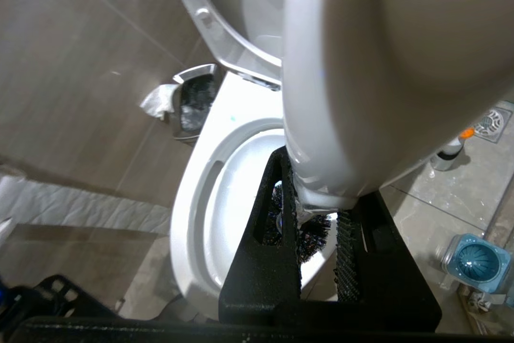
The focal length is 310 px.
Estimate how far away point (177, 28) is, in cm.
87.8
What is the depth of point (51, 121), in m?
0.719
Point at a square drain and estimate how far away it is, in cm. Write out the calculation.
Pixel: (490, 125)
Opposite edges: (483, 138), (499, 107)
Span in pixels = sqrt((499 - 483)**2 + (138 - 107)**2) = 35 px
Physical span ~ 9.7 cm
Depth = focal length * physical span / span in pixels = 310 * 9.7 / 35 = 85.9 cm
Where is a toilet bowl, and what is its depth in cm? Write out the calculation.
Pixel: (241, 135)
Opposite edges: (182, 293), (261, 86)
Span in pixels = sqrt((261 - 182)**2 + (293 - 86)**2) = 222 px
Physical span ~ 45.8 cm
Depth = focal length * physical span / span in pixels = 310 * 45.8 / 222 = 64.0 cm
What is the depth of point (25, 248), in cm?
80.0
